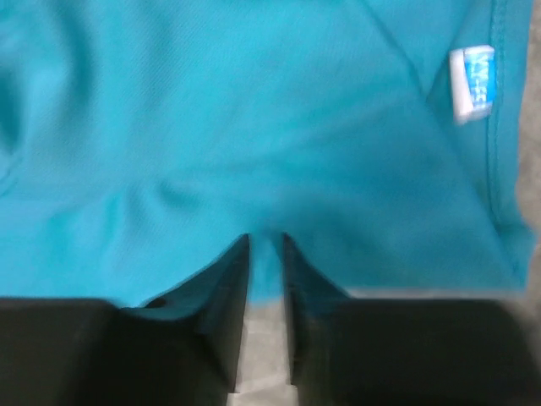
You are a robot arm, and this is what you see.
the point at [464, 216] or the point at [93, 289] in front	the point at [464, 216]
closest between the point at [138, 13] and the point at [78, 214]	the point at [138, 13]
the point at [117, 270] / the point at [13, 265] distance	6.5 centimeters
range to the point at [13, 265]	18.5 centimeters
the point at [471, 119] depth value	13.4 centimeters
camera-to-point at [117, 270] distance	17.5 centimeters
